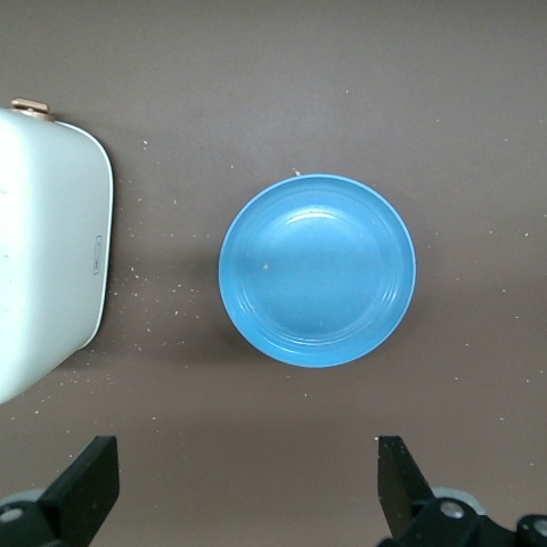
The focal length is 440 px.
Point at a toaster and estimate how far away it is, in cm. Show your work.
Position in the image: (11, 185)
Endpoints: (10, 108), (10, 398)
Size in the image = 398 - 108 = 290 px
True size: about 20.8 cm
Depth = focal length * true size / size in the image = 440 * 20.8 / 290 = 31.6 cm
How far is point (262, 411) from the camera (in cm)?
50.3
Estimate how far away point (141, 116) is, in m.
0.43
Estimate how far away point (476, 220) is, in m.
0.46
